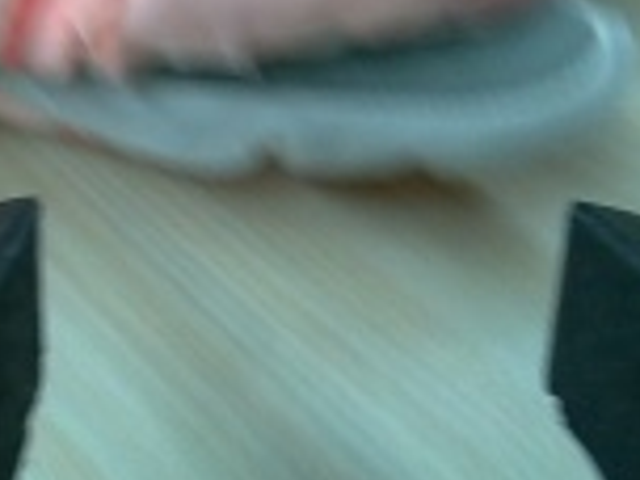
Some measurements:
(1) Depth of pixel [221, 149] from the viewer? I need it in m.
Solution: The depth is 0.161m.
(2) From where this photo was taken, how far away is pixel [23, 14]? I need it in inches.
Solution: Its depth is about 5.7in.
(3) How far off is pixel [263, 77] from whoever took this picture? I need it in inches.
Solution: About 5.9in from the camera.
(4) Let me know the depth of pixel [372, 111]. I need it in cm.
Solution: The camera is 14.4cm from pixel [372, 111].
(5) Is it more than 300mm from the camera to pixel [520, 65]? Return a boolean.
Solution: False
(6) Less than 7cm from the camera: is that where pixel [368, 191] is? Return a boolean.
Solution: False
